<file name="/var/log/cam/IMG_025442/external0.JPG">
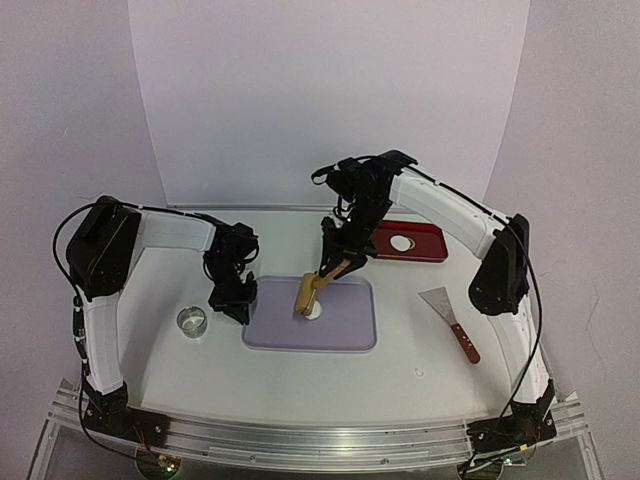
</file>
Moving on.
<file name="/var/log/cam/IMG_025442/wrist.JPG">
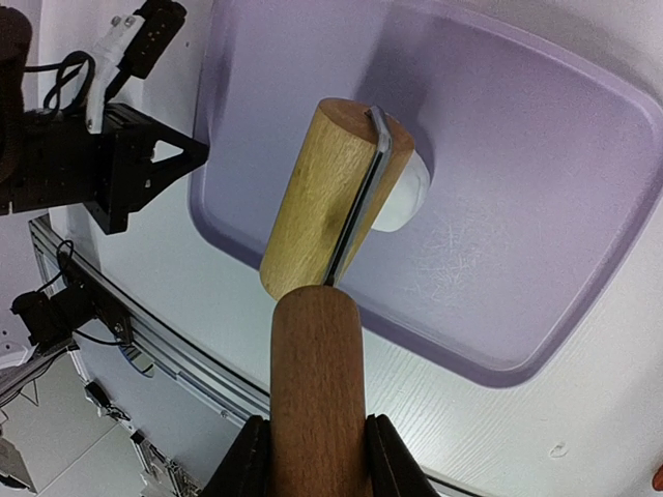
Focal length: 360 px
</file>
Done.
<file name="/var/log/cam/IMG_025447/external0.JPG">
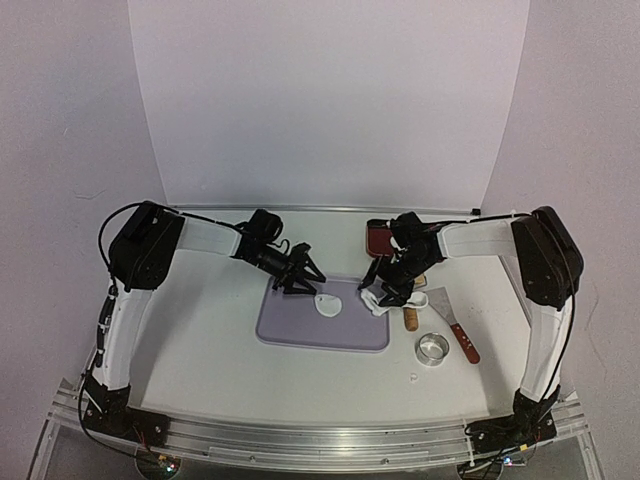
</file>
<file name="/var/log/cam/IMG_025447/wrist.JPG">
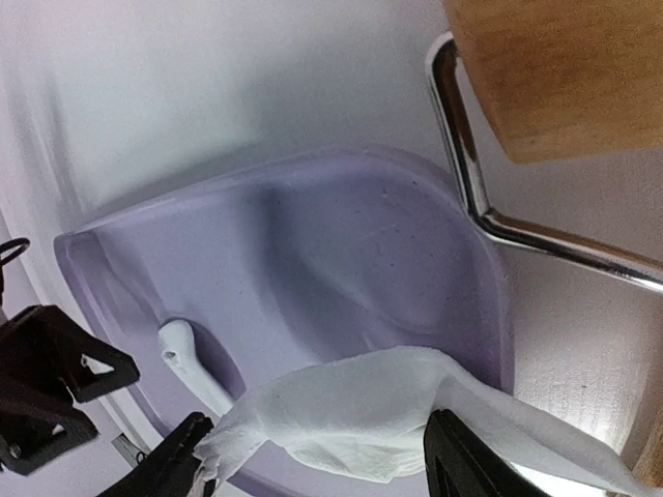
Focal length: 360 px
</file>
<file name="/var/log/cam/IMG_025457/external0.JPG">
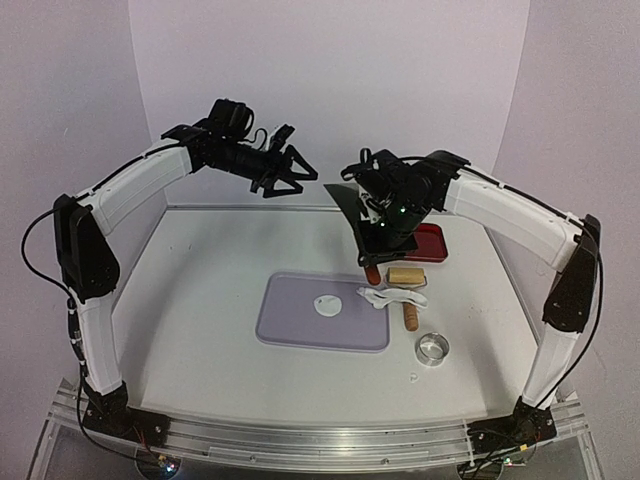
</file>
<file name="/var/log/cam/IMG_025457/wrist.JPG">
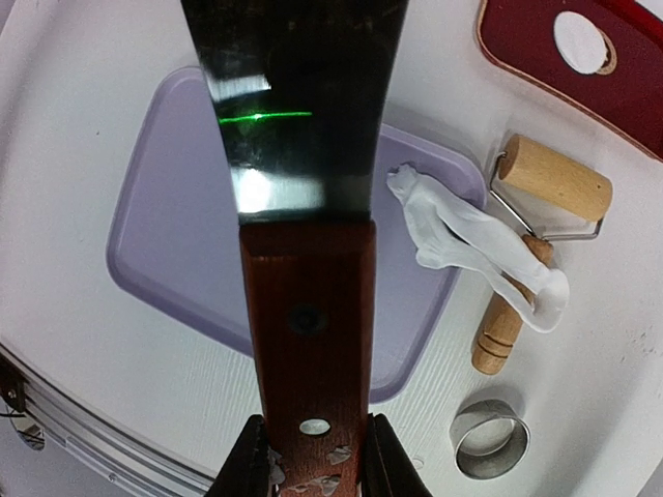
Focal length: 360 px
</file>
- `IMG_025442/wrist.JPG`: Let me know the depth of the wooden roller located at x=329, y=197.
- 0.128 meters
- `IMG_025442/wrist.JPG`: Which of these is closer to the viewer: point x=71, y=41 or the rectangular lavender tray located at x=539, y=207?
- The rectangular lavender tray located at x=539, y=207
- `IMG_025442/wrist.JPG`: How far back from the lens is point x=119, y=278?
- 0.437 meters
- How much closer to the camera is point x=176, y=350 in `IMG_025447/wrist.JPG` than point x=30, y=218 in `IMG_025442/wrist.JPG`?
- 0.317 meters
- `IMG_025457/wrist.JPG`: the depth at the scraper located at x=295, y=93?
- 0.049 meters
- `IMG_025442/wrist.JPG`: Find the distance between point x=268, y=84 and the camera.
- 0.226 meters
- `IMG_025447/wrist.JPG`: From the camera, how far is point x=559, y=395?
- 0.079 meters
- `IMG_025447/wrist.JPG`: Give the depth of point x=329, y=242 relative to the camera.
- 0.097 meters
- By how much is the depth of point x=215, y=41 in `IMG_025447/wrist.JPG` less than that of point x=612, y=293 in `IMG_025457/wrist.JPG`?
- 0.167 meters
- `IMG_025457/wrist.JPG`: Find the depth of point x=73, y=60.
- 0.315 meters
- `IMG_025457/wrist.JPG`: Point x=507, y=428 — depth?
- 0.280 meters
